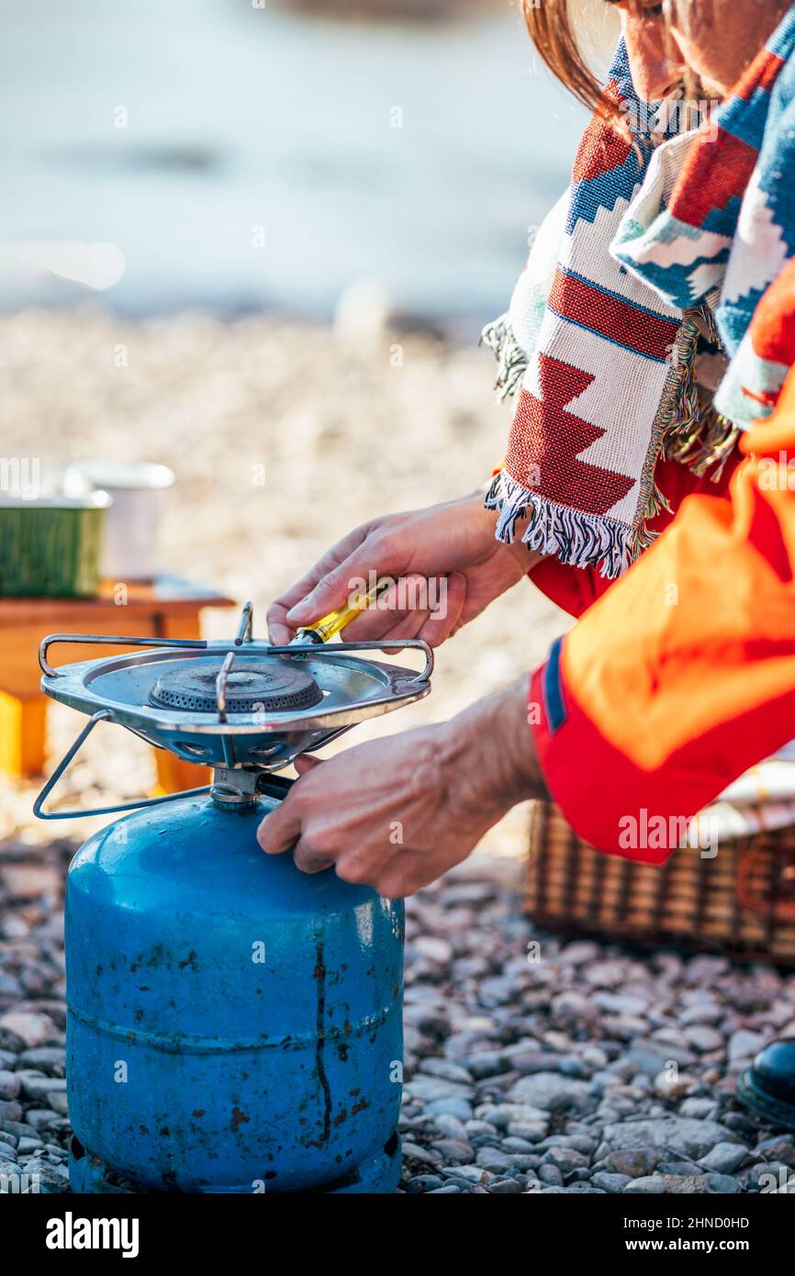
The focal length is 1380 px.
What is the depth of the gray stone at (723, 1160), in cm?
223.6
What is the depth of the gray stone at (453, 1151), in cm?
226.8
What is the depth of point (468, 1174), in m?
2.18
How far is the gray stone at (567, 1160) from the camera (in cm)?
225.0
